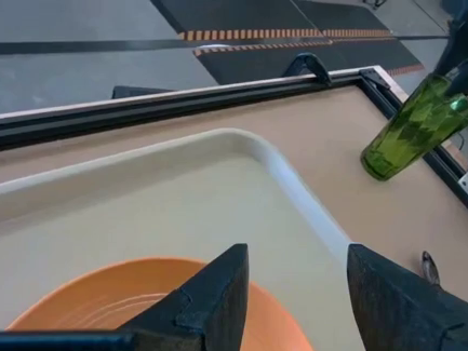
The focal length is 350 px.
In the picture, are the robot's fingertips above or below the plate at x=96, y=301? Above.
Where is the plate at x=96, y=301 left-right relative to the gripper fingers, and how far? 137 mm to the left.
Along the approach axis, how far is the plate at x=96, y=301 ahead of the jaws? ~120 mm.
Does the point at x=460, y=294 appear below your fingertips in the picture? Yes.
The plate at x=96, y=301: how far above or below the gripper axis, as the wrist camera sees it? 105 mm down.
